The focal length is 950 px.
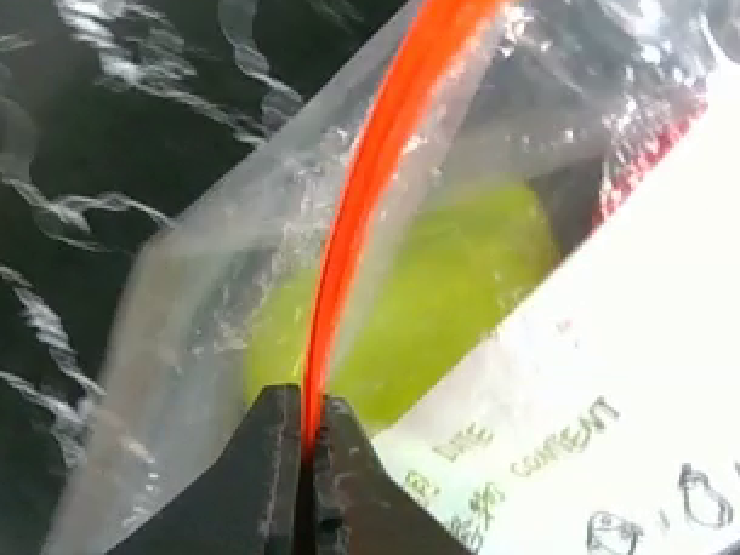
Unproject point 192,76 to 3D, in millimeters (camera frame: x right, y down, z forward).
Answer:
(-59, -67, 314)

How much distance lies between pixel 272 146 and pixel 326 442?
7.97 inches

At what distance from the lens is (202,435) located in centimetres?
30.8

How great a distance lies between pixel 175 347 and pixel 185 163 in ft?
0.201

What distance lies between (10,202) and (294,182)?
0.320 feet

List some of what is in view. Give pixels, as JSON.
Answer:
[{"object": "zipper", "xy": [447, 35]}]

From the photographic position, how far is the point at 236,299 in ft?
1.015

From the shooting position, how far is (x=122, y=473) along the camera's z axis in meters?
0.309

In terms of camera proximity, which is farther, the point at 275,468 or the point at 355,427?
the point at 355,427

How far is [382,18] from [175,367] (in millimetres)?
133

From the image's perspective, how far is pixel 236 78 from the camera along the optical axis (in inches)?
12.32

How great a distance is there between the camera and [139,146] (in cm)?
31.4

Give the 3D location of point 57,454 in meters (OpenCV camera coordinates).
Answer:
(-0.105, 0.059, 0.311)

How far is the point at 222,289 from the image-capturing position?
0.310m

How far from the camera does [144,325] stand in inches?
12.25

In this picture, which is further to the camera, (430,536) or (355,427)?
(355,427)

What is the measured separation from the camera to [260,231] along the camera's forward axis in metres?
0.310
